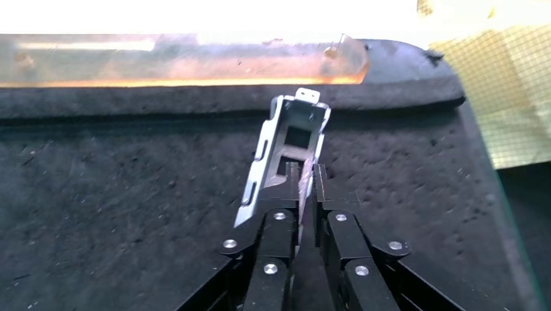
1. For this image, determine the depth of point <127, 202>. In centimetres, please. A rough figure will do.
18
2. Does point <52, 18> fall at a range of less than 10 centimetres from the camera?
No.
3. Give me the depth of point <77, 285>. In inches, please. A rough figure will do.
6
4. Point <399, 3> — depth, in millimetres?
305
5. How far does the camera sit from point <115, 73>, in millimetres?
223
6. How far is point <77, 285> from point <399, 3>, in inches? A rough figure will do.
13
